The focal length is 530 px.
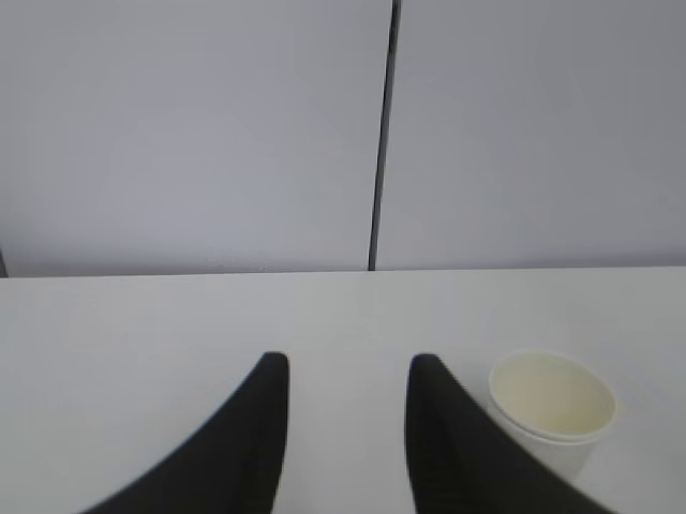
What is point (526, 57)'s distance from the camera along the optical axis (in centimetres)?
47.6

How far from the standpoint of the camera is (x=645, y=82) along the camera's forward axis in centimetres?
50.2

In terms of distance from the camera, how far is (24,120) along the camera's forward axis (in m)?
0.464

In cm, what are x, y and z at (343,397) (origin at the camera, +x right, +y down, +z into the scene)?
(0.0, 12.3, 41.1)

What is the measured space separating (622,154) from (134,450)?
51.6 centimetres

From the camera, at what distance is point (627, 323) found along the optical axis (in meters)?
0.505

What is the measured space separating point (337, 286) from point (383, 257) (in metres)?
0.065

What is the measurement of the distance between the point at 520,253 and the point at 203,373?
0.363 meters

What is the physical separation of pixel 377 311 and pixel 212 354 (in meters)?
0.159

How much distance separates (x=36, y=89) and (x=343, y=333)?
33.7 centimetres

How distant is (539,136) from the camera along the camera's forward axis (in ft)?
1.701

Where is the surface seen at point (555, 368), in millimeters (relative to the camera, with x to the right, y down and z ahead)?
(140, 85, 348)

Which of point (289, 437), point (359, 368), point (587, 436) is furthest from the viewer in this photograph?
point (359, 368)

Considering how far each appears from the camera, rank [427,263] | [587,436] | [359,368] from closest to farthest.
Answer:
[587,436] → [359,368] → [427,263]

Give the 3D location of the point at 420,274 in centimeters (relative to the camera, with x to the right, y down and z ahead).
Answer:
(8.3, 3.8, 56.4)

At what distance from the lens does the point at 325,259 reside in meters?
0.566

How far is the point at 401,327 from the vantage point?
0.488 metres

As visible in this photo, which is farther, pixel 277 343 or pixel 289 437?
pixel 277 343

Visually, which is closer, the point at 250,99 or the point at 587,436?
the point at 587,436

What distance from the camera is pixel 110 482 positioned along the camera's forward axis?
34.2cm

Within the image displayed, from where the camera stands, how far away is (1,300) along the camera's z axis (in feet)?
1.630

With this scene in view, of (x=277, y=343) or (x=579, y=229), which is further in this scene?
(x=579, y=229)

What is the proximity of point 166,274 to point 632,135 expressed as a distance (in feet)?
1.633
